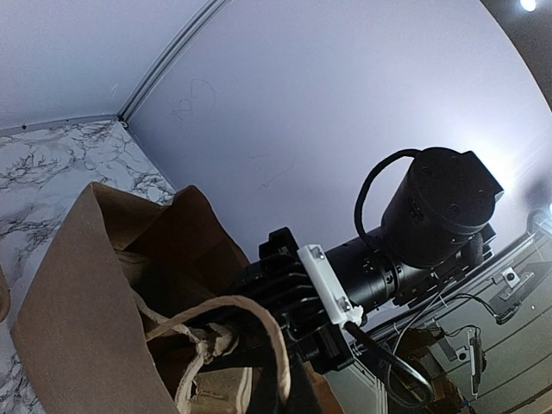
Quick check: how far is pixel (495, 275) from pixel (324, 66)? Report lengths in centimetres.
73.2 cm
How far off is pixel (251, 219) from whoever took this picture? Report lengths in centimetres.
79.1 cm
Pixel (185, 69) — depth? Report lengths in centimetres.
69.9 cm
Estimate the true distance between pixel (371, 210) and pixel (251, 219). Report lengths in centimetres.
31.9 cm
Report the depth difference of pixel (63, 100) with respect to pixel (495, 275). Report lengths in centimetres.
-15.7 cm
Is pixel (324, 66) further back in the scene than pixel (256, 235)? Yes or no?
no
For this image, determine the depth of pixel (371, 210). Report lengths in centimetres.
71.6 cm
